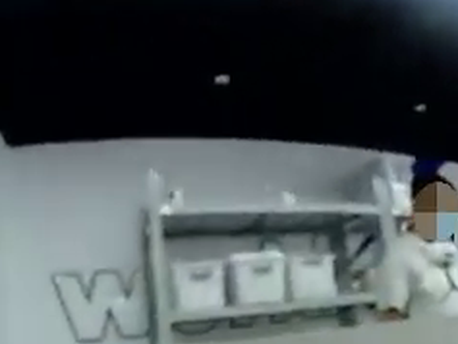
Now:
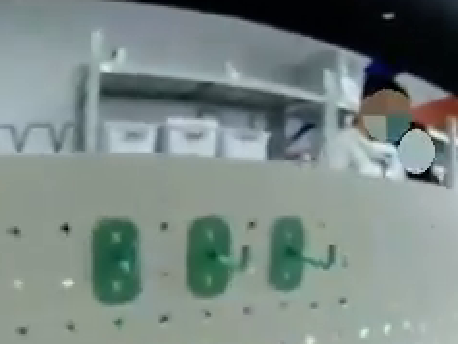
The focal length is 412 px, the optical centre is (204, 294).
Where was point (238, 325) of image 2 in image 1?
out of view
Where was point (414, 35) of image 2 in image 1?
[448, 122]
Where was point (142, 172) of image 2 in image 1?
out of view
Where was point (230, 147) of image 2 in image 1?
[298, 277]
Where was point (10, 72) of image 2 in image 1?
[72, 219]
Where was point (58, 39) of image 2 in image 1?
[115, 183]
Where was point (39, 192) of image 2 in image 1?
out of view
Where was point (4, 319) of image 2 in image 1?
out of view
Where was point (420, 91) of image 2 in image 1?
out of view
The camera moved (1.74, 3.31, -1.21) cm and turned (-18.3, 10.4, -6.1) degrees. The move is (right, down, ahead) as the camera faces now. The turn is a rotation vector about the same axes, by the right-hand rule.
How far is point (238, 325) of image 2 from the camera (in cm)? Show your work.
In image 1: out of view, so can't triangulate
Depth ≈ 24.5 cm
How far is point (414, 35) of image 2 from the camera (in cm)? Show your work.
In image 1: (448, 122)
Lens distortion: too large to triangulate
Depth ≈ 262.5 cm
